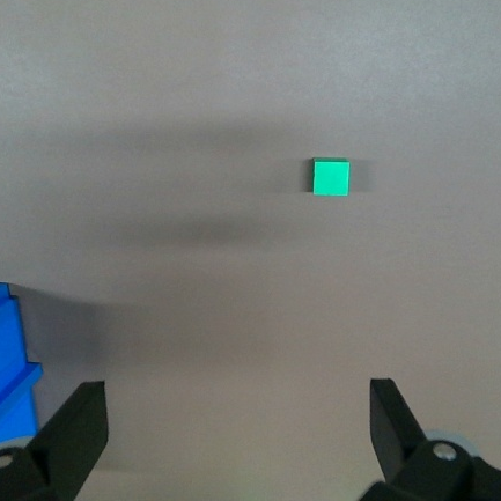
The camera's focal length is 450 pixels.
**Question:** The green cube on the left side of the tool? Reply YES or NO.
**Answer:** NO.

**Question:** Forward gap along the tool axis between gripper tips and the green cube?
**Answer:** Approx. 12.1 in.

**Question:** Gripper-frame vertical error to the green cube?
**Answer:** 3.1 in up.

